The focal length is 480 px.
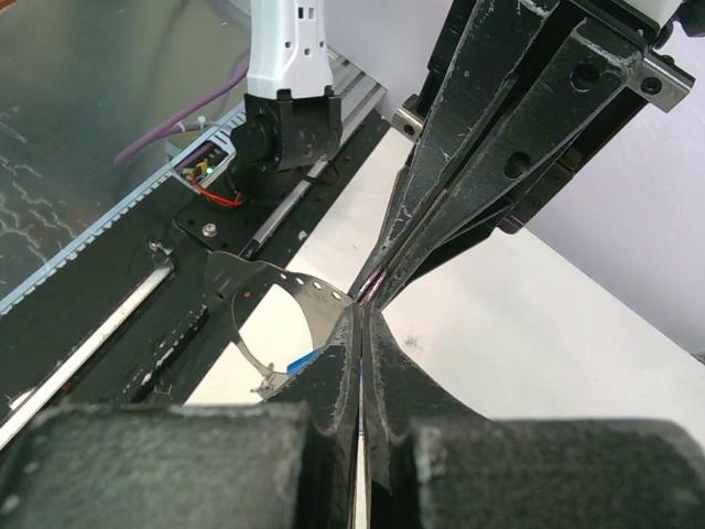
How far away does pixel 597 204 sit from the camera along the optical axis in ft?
2.329

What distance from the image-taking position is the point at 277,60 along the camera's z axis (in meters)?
0.389

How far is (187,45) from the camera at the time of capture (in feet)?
1.959

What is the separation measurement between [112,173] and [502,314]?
0.478 metres

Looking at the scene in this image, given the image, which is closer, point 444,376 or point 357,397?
point 357,397

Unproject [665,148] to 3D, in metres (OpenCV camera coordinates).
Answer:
(0.416, -0.154, 0.612)

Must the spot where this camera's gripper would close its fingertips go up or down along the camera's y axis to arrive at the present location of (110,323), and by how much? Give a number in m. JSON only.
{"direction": "down", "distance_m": 0.033}

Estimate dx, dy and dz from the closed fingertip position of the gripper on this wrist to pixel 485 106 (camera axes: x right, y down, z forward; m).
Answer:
(0.040, -0.068, 0.002)

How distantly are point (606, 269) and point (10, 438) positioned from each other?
0.807 meters

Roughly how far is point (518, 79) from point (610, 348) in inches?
25.13

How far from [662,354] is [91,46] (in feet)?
2.879

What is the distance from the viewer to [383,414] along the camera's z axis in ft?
0.236

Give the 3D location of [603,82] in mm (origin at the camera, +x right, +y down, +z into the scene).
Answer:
(71, -52, 132)

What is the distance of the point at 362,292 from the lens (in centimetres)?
17.5

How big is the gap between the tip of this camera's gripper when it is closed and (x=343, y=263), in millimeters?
394

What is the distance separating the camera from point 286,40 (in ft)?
1.263

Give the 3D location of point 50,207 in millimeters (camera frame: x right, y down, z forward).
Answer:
(-269, -51, 428)

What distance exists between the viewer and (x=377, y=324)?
0.125 m

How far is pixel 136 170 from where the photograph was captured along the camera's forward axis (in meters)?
0.484

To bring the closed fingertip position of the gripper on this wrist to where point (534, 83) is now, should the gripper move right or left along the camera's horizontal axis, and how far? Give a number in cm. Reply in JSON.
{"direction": "right", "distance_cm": 5.2}

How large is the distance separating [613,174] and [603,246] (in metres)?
0.136

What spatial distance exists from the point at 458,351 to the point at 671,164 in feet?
1.290

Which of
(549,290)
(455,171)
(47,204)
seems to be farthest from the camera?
(549,290)

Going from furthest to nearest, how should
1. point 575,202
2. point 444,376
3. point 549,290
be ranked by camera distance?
1. point 575,202
2. point 549,290
3. point 444,376

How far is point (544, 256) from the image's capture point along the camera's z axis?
0.707m

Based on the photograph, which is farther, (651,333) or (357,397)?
(651,333)

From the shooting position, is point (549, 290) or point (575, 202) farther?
point (575, 202)
